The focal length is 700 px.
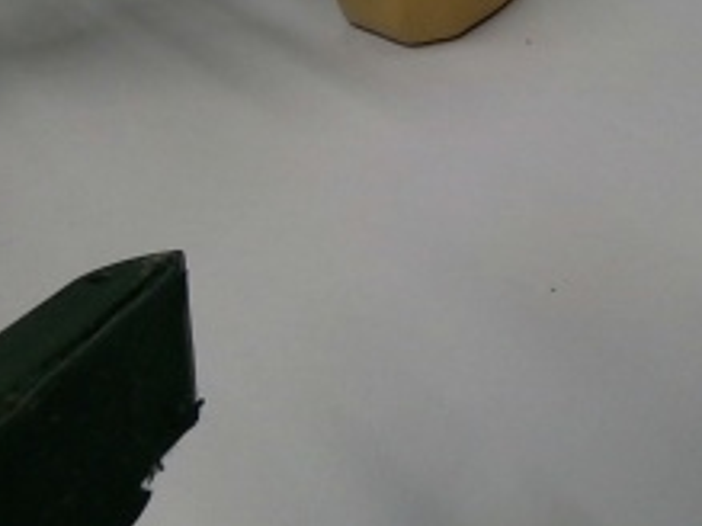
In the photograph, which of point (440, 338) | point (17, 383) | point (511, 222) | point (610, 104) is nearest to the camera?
point (17, 383)

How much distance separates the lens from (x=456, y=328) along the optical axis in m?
0.185

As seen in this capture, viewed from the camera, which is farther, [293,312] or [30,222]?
[30,222]

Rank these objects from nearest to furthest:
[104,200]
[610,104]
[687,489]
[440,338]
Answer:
[687,489]
[440,338]
[610,104]
[104,200]

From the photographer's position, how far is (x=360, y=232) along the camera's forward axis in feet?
0.714

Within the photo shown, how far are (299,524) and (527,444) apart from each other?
2.12 inches

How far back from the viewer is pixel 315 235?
0.725ft

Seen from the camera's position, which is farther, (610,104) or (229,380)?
(610,104)

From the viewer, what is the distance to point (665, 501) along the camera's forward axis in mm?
141

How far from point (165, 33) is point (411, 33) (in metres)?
0.128

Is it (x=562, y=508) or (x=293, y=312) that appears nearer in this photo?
(x=562, y=508)

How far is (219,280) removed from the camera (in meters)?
0.219

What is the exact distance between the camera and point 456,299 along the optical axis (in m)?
0.190

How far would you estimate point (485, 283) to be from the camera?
192 millimetres

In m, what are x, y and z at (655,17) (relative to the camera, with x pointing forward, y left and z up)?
(0.256, -0.120, 0.097)

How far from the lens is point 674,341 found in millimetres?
164

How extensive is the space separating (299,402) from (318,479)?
0.072 feet

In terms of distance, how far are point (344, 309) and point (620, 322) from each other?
0.075m

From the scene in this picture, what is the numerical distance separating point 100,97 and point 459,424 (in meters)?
0.222

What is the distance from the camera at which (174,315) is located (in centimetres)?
8.9

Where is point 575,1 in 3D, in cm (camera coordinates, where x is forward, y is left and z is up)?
(27.6, -9.4, 11.0)

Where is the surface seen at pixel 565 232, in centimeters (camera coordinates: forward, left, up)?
(19.6, -6.3, 0.9)

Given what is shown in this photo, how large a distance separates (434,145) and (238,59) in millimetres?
114
